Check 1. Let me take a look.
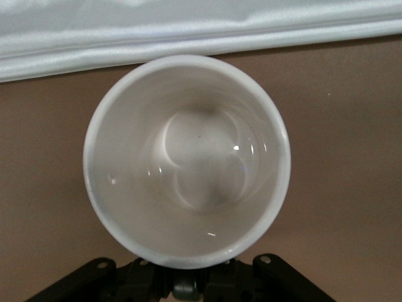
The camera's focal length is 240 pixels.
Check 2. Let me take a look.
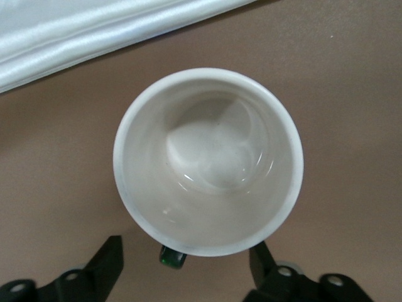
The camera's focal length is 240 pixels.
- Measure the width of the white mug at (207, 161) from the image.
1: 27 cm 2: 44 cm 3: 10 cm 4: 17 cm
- 3
